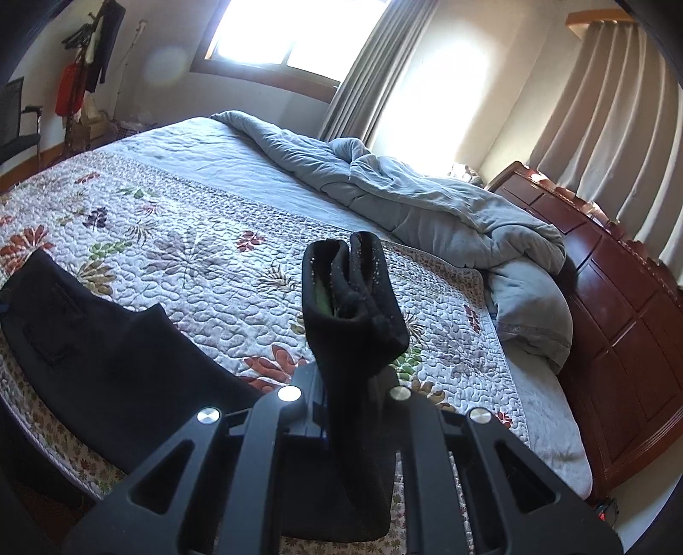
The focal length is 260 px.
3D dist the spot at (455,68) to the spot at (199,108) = 2.22 m
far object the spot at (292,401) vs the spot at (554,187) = The spot at (554,187)
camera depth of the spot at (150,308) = 0.29 m
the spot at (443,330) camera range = 0.58 m
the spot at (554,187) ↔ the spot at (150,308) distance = 1.74 m
